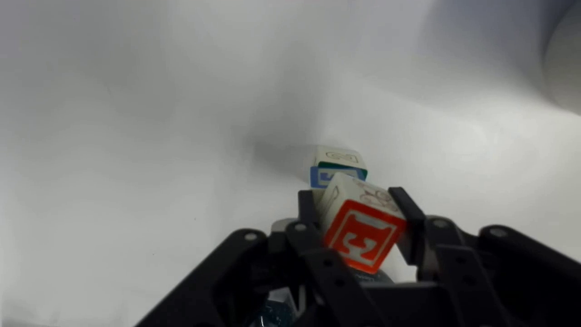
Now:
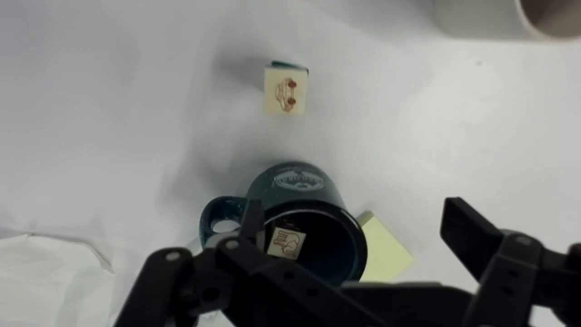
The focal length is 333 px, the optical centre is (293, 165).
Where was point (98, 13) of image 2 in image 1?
[110, 102]
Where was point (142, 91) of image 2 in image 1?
[164, 184]
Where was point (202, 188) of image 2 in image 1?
hidden
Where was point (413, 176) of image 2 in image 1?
hidden
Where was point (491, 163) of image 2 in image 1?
out of view
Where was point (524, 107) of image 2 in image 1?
out of view
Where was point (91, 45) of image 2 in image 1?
[103, 137]
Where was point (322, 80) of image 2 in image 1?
[384, 167]
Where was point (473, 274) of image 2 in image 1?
on the gripper
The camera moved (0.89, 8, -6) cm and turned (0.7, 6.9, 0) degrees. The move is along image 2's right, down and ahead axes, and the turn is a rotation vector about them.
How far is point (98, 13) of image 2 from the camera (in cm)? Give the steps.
Match in image 1: (110, 102)
Lens distortion: small
Corrected for the turn = (110, 102) rotated by (-0.7, -6.9, 0) degrees = (54, 101)
Shift in y = 101 − 13 = 88 px
Pixels from centre = 101 − 165 = -64 px
Depth = (focal length × move down − pixels from centre × move ahead) / shift = (333 × 8 − (-64) × (-6)) / 88 = (2664 − 384) / 88 = 2280 / 88 = 25.9 cm
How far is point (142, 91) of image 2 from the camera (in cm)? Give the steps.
Match in image 1: (164, 184)
Lens distortion: small
Corrected for the turn = (164, 184) rotated by (-0.7, -6.9, 0) degrees = (115, 189)
Shift in y = 189 − 91 = 98 px
Pixels from centre = 189 − 165 = 24 px
Depth = (focal length × move down − pixels from centre × move ahead) / shift = (333 × 8 − 24 × (-6)) / 98 = (2664 − (-144)) / 98 = 2808 / 98 = 28.7 cm
